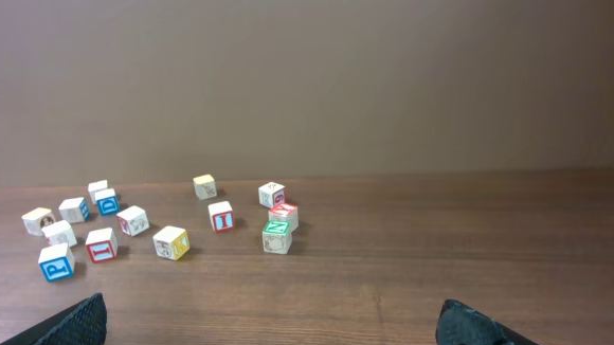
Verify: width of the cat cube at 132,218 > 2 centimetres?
yep
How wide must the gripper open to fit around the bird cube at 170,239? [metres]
0.043 metres
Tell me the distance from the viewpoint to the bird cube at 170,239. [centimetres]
42.1 centimetres
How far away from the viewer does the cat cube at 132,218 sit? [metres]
0.480 metres
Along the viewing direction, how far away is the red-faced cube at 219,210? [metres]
0.478 metres
